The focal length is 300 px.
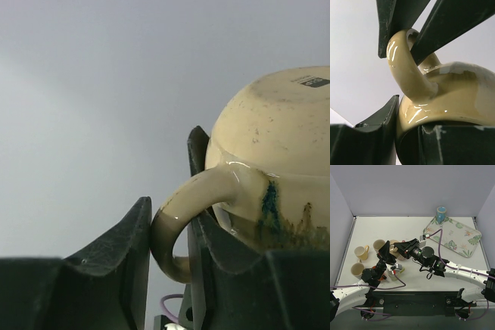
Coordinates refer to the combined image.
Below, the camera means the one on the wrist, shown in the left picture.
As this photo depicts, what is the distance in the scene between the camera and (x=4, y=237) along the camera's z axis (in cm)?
66.3

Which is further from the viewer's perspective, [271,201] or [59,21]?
[59,21]

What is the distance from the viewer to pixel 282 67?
1.902ft

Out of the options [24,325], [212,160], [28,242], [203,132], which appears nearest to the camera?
[24,325]

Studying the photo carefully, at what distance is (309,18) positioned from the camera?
56.5 cm

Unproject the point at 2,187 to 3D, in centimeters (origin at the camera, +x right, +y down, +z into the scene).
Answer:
(-34.6, 4.8, 64.6)

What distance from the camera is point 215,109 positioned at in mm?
598

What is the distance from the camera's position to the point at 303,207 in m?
0.110

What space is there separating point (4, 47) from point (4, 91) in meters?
0.084

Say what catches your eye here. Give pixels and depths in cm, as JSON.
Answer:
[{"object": "mug", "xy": [315, 154], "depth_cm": 10.6}]

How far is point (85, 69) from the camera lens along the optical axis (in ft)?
1.970

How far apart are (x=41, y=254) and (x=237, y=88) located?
552 millimetres

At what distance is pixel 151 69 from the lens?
0.594 metres

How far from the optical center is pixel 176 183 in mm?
622

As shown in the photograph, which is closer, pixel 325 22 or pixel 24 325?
pixel 24 325

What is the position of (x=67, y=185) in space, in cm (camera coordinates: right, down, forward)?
(-20.5, 4.4, 63.7)

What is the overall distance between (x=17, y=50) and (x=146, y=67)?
0.851 feet

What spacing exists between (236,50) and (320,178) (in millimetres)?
535
